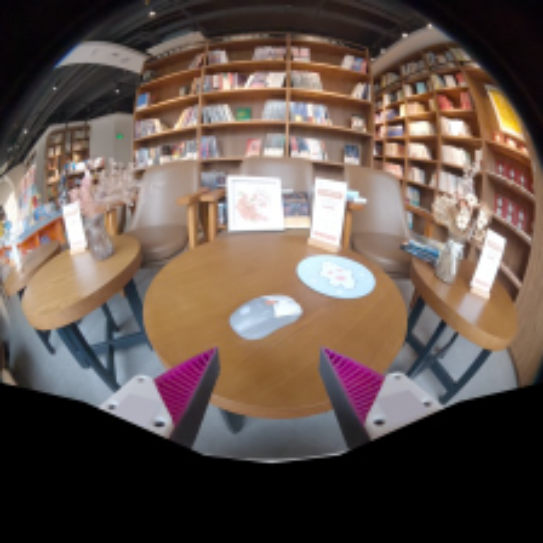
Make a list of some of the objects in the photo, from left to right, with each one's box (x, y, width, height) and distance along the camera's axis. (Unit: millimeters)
- glass vase: [85, 213, 29, 46], 512 mm
- brown leather chair: [126, 160, 75, 107], 1175 mm
- brown leather chair: [201, 155, 114, 85], 1150 mm
- white framed picture: [225, 177, 59, 56], 1040 mm
- grey computer mouse: [230, 296, 73, 43], 329 mm
- book: [235, 107, 17, 14], 1733 mm
- book: [245, 138, 17, 20], 1942 mm
- book: [284, 189, 26, 39], 1109 mm
- light blue mouse pad: [296, 255, 80, 43], 502 mm
- white sign stand: [308, 177, 39, 75], 582 mm
- brown leather chair: [344, 165, 68, 114], 1186 mm
- book: [344, 143, 17, 22], 1842 mm

